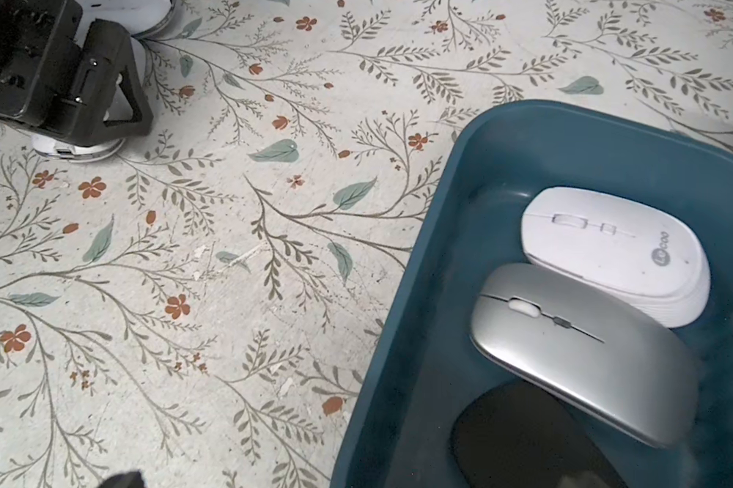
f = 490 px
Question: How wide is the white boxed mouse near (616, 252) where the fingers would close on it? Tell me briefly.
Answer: That'd be about 5.3 centimeters.

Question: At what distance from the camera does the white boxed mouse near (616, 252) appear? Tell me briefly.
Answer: I'd estimate 25.7 centimeters.

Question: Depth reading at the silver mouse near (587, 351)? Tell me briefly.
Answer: Somewhere near 23.5 centimeters.

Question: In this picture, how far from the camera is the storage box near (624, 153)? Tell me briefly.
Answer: I'd say 26.4 centimeters.

